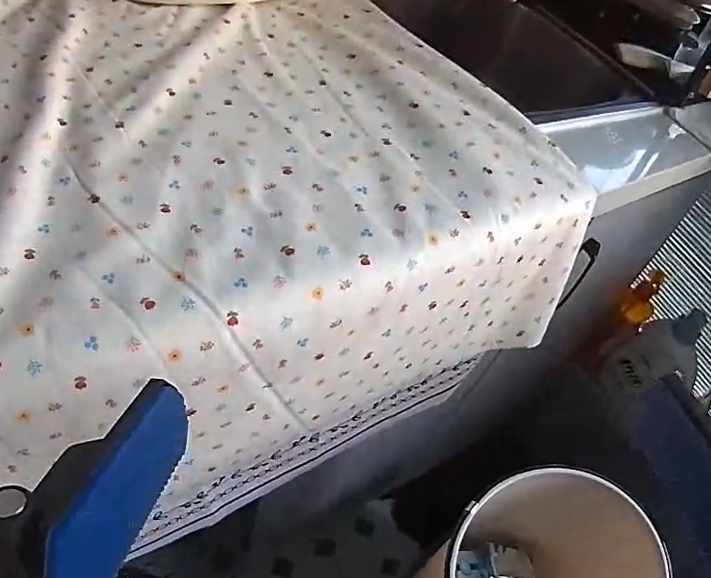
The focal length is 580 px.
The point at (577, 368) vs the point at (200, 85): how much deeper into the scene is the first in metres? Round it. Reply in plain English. The point at (577, 368) is 0.62m farther back.
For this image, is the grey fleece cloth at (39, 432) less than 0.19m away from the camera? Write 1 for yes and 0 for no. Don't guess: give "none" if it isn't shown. none
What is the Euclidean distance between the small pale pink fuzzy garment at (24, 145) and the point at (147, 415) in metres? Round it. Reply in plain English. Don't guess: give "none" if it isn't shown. none
